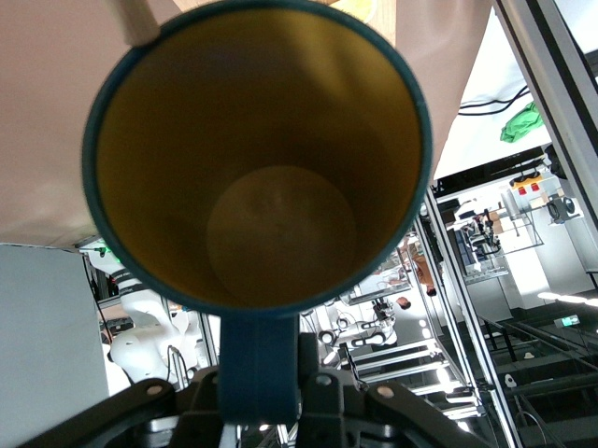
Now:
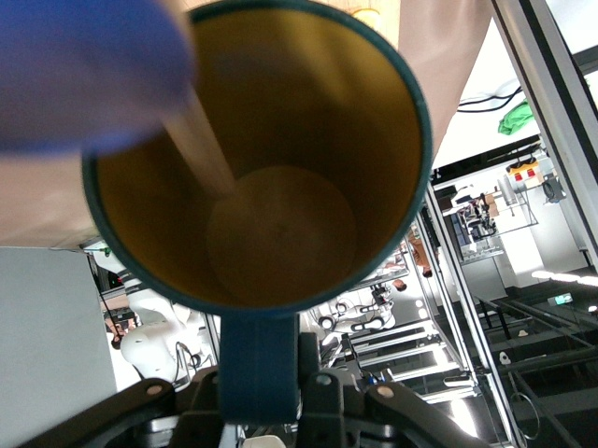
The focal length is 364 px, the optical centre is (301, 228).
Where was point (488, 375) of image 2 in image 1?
[492, 392]
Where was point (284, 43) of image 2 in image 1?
moved
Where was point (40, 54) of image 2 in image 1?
out of view
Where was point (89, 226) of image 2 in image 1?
[85, 223]
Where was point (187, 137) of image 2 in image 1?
moved
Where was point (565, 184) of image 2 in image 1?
[567, 167]
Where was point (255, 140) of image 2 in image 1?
moved
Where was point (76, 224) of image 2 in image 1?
[72, 220]
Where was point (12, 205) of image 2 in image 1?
[5, 194]
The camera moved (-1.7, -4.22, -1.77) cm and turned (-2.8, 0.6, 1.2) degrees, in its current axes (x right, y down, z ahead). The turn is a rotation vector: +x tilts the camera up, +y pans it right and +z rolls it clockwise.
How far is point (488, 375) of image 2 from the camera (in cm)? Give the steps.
Match in image 1: (492, 392)
Lens distortion: small
Corrected for the turn = (492, 392) rotated by (2.8, -0.6, -1.2) degrees = (487, 366)
Shift in y = 366 - 375 = -9 px, too small to triangulate
Depth: about 147.1 cm
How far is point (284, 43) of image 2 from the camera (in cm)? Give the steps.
Match in image 1: it moved, so can't triangulate
Depth: about 10.0 cm
